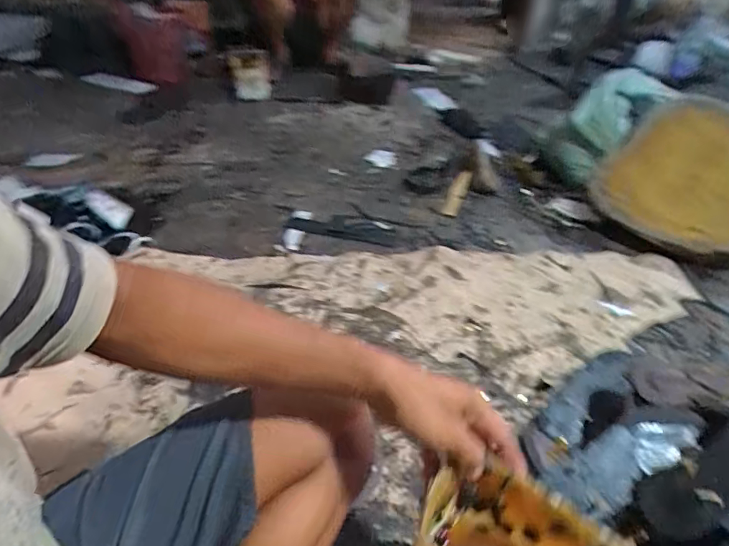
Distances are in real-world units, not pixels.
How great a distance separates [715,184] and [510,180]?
49.3 centimetres

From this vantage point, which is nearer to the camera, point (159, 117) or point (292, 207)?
point (292, 207)

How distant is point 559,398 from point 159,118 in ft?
5.542

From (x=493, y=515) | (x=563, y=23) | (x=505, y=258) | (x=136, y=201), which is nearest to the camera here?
(x=493, y=515)

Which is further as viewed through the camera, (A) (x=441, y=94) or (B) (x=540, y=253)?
(A) (x=441, y=94)

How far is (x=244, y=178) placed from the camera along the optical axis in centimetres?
139.3

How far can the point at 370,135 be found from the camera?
72.19 inches

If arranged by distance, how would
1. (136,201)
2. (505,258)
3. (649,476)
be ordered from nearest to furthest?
1. (649,476)
2. (505,258)
3. (136,201)

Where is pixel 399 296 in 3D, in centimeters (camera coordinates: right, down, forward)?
(7.4, 5.0, 96.2)

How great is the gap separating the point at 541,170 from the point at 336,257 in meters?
0.897

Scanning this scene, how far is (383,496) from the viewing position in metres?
0.639

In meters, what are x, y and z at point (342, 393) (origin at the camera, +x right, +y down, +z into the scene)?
(-0.018, 0.102, 0.400)

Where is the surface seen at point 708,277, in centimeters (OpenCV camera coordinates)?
(80.5, 1.1, 103.7)

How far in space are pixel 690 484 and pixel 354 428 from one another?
1.208 feet

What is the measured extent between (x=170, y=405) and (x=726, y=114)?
1.314 m

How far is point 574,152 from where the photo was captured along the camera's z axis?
1.346 m

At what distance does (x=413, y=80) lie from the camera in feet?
8.623

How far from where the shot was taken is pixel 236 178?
1390 mm

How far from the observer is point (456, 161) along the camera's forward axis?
4.962 feet

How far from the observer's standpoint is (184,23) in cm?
232.0

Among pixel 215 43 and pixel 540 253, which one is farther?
pixel 215 43

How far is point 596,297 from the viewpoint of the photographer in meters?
0.987

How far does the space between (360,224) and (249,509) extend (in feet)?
2.811
